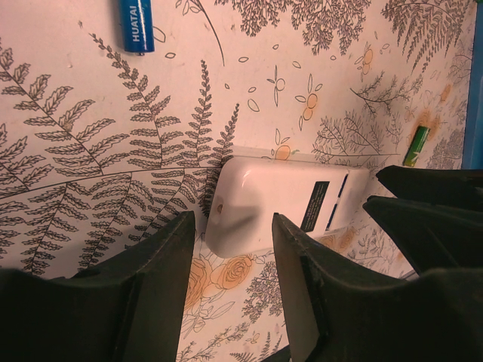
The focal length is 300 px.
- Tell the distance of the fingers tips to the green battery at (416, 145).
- approximately 25.1 cm
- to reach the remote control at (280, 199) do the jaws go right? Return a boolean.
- true
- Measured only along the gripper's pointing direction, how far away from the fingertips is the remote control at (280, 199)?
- approximately 1.7 cm
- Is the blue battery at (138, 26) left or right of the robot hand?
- left
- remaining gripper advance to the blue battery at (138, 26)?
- approximately 1.8 cm
